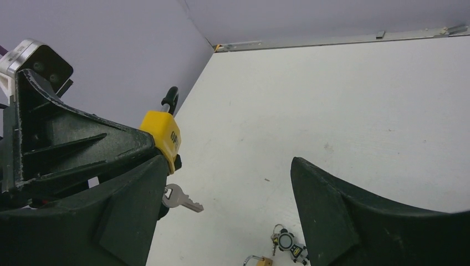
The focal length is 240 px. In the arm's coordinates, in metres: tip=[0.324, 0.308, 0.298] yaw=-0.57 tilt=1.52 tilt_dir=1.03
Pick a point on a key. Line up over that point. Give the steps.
Key: pixel (172, 203)
Spot straight below the gripper: (333, 247)
Error right in the picture ≈ -0.078 m
Error up in the picture ≈ -0.001 m
Picture right, in the arm's axes = (cos(yaw), sin(yaw)) = (cos(-0.57), sin(-0.57)) = (0.842, -0.540)
Picture up, in the arm's axes = (-sin(yaw), cos(yaw)) = (0.540, 0.842)
Move = error right × picture right + error up × picture up = -0.078 × (0.842, -0.540) + (-0.001) × (0.540, 0.842) = (-0.066, 0.041) m
Goal = tip + move = (0.324, 0.308) + (-0.066, 0.041) = (0.258, 0.349) m
Distance to move = √((-0.066)² + 0.041²) = 0.078 m
Lined up before moving (within 0.02 m)? 0.078 ≥ 0.02, so no
